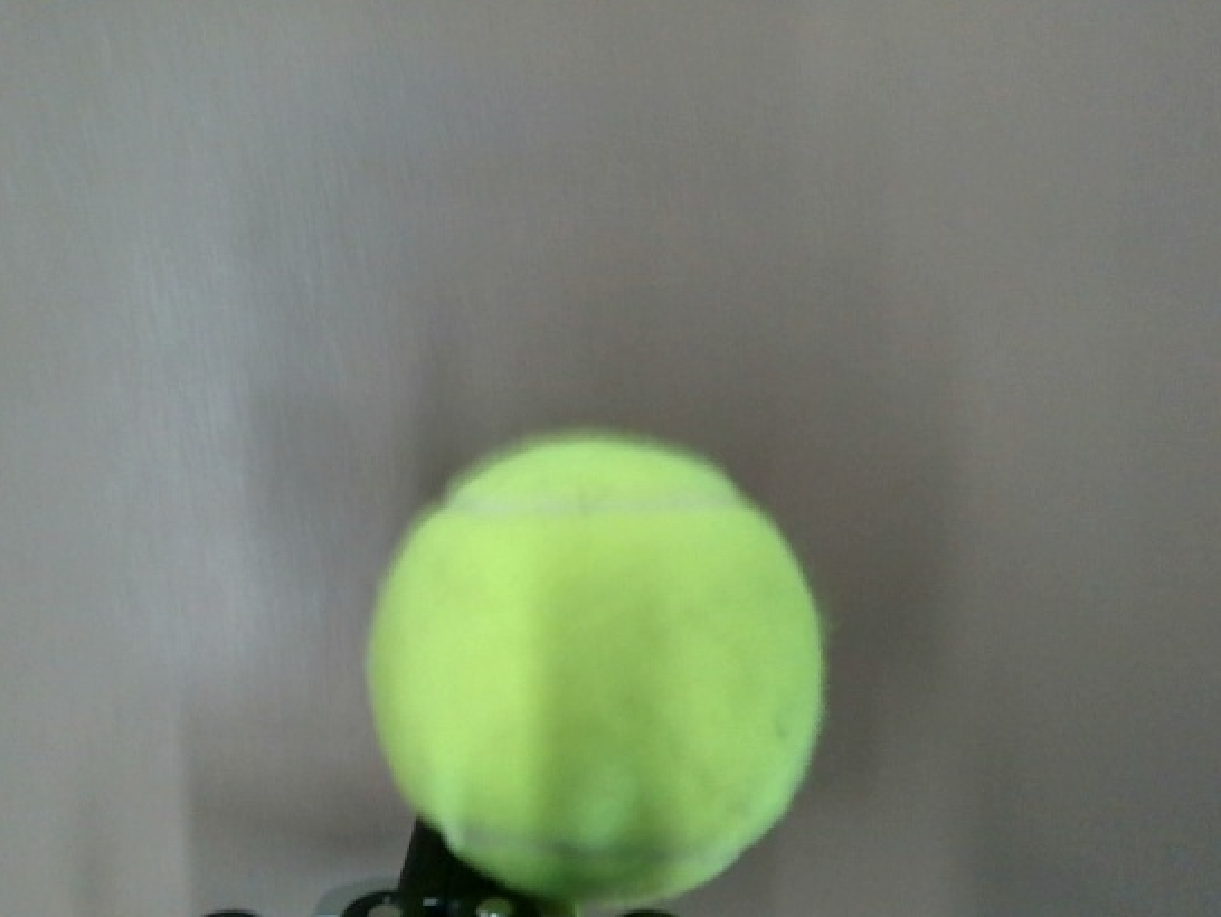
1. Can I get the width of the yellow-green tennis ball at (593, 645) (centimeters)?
6.6cm
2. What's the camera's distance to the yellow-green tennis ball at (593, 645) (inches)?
4.5in
